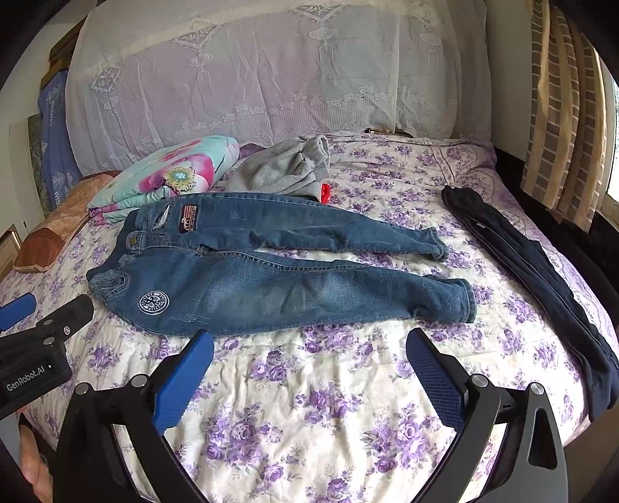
What's the camera's distance to the surface at (219, 271)? Roughly is fine.
336 millimeters
What's the range from the camera to the surface at (260, 390)? Roughly is fine.
220 millimeters
Measured from the camera, is the surface at (294, 345) farther than the surface at (207, 408)? (yes/no)
yes
Say which is nearer to the lens: the surface at (322, 454) or the surface at (329, 321).
the surface at (322, 454)
is the camera less than 400 millimeters away from the surface at (426, 150)
(yes/no)
no
